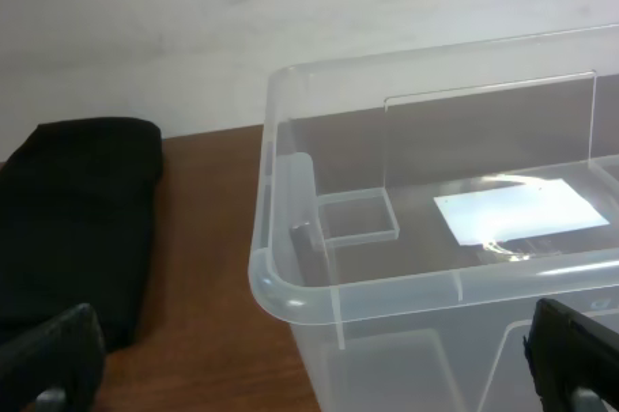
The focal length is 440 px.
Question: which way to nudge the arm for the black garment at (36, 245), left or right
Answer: left

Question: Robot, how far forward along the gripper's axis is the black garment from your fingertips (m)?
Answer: 0.219m

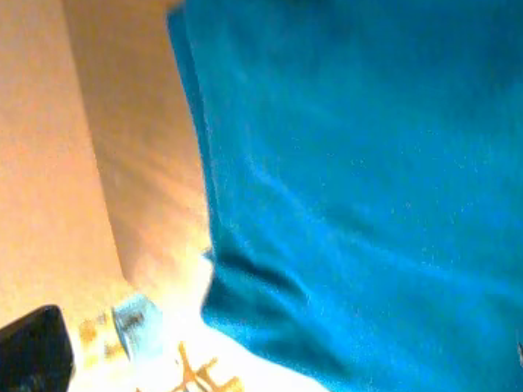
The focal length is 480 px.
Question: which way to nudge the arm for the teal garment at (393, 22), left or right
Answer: right

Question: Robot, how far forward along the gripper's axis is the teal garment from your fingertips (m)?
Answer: 0.081m

